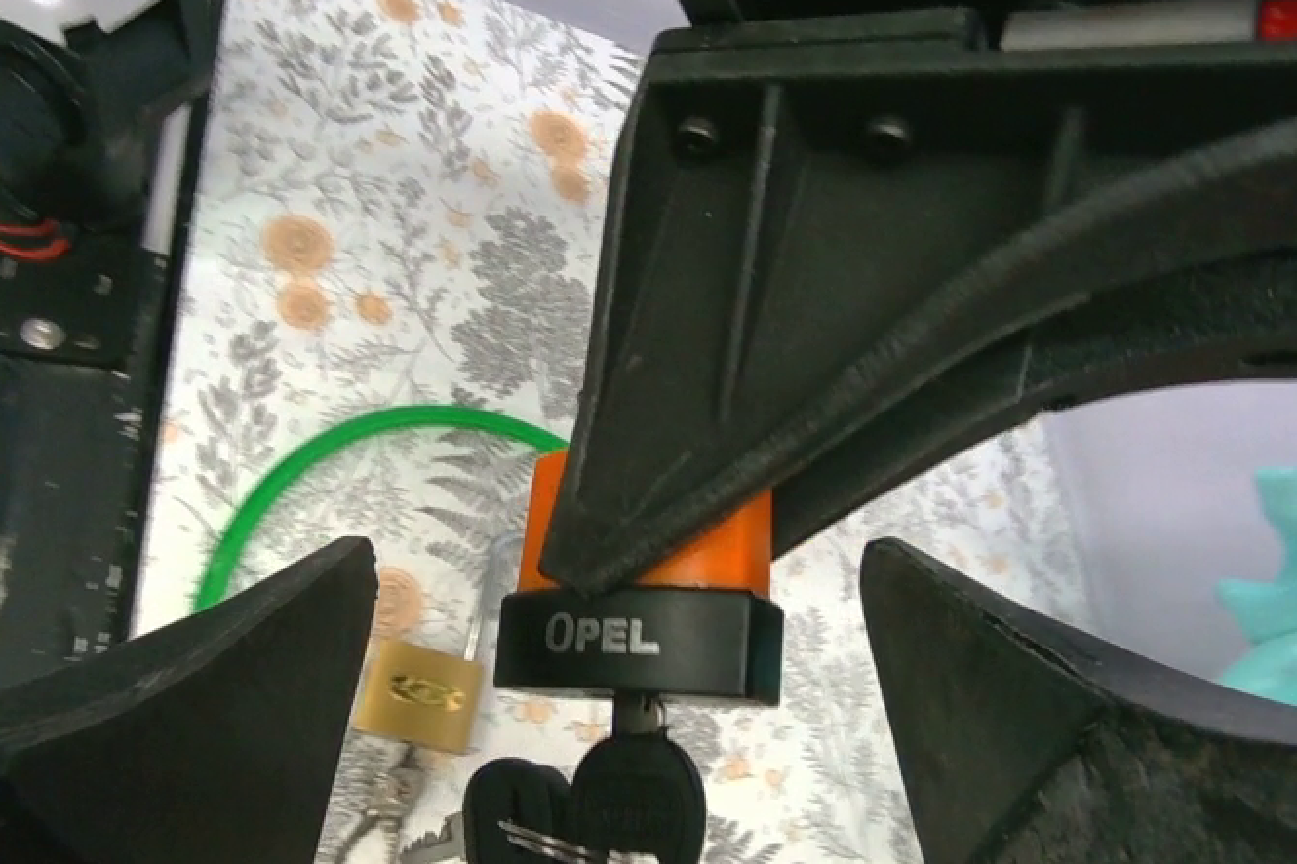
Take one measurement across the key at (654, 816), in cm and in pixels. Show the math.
True size ~ 2.1 cm
Endpoints: (567, 808), (705, 822)
Size in the image = sqrt((705 - 567)**2 + (822 - 808)**2) = 139 px
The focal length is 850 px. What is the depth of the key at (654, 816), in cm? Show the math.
Distance from the camera = focal length * true size / size in the image = 850 * 2.1 / 139 = 12.8 cm
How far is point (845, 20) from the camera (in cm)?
11.4
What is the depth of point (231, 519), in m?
0.411
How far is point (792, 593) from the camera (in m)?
0.563
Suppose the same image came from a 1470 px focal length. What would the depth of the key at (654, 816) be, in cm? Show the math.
Distance from the camera = focal length * true size / size in the image = 1470 * 2.1 / 139 = 22.2 cm
